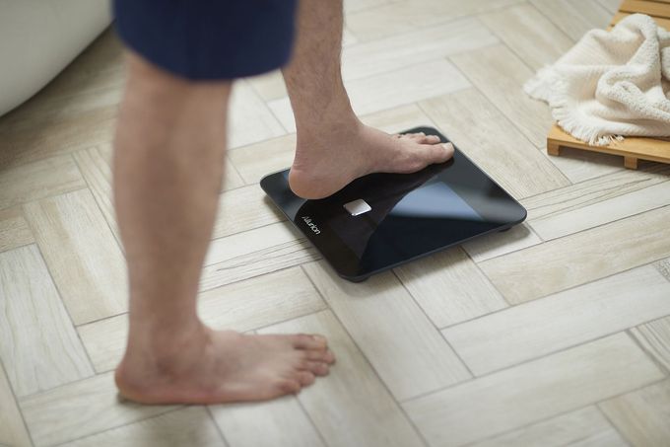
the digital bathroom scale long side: 28 centimeters.
